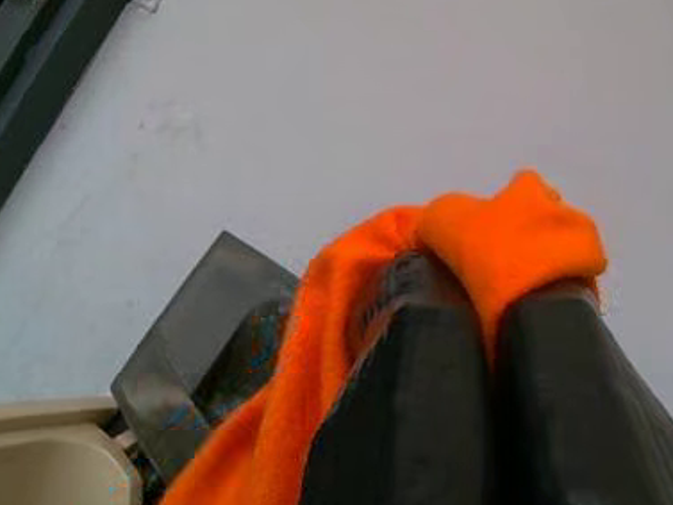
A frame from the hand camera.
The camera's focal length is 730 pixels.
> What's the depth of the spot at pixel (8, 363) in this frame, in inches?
It's 29.9 inches away.
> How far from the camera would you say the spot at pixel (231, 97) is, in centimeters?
Its depth is about 70.1 centimeters.
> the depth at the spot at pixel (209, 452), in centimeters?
It's roughly 10.8 centimeters from the lens.
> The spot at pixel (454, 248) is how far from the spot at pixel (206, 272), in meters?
0.396 meters
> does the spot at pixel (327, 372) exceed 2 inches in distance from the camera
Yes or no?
Yes.
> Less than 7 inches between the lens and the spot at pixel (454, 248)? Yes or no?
Yes.
